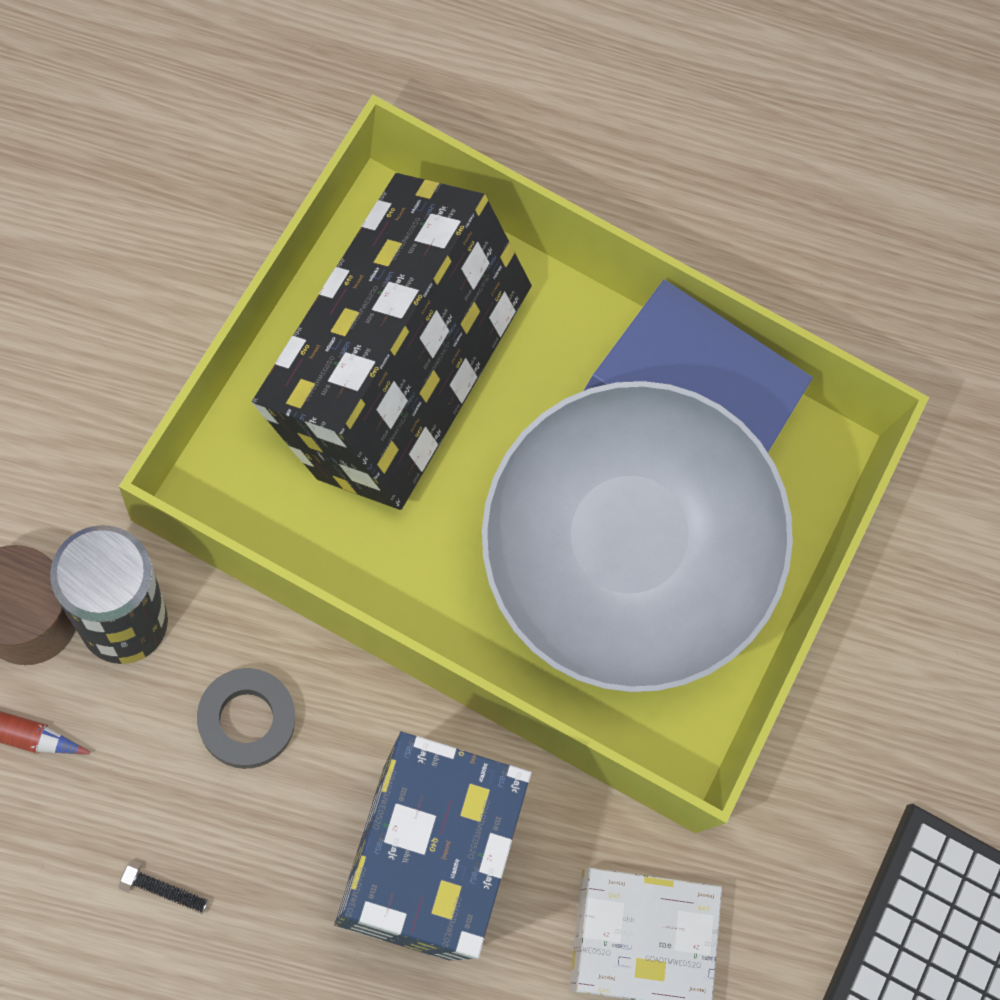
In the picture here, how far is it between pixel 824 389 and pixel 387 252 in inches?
12.03

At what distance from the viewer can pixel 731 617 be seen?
957 mm

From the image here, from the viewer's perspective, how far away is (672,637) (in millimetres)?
968

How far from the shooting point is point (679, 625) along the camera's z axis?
3.190ft

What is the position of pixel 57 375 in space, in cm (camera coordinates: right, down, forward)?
(-28.1, -7.9, 103.5)

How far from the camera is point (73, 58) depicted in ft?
3.601

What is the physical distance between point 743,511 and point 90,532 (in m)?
0.375

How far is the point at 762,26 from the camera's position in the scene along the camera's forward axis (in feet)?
3.846

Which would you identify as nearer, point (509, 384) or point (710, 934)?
point (710, 934)

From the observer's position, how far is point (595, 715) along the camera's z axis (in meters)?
1.015

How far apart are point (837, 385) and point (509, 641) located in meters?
0.271

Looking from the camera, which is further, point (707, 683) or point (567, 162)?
point (567, 162)

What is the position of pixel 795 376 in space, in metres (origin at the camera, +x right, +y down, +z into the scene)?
(0.186, -0.078, 1.025)

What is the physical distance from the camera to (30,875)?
0.950 meters

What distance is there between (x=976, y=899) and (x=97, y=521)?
589 millimetres

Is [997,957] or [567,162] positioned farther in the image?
[567,162]

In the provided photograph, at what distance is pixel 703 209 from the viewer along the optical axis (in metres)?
1.126
